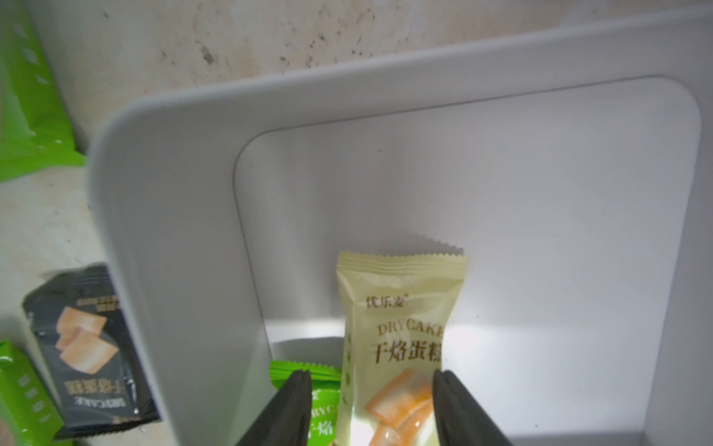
Operator: Which is nearer to us in this shot, the point at x=558, y=199 or the point at x=609, y=418? Tell me briefly.
Robot: The point at x=558, y=199.
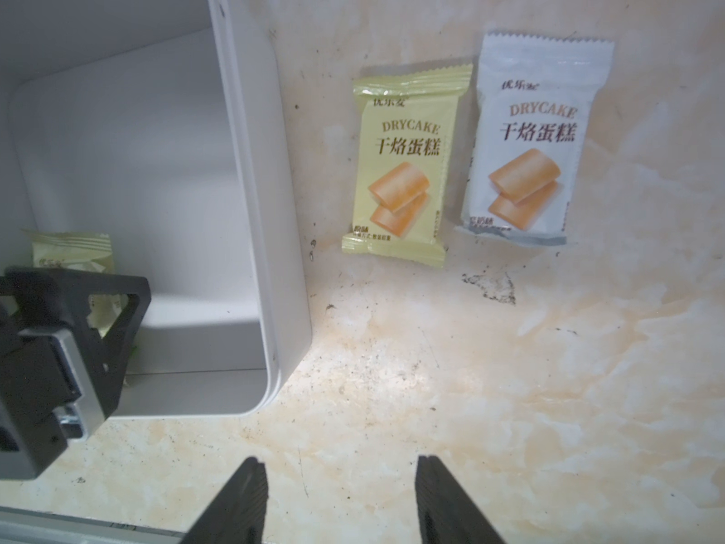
Operator: Which is nearer to us in this shot, the point at x=173, y=481 or the point at x=371, y=92? Tell me briefly.
Robot: The point at x=371, y=92.
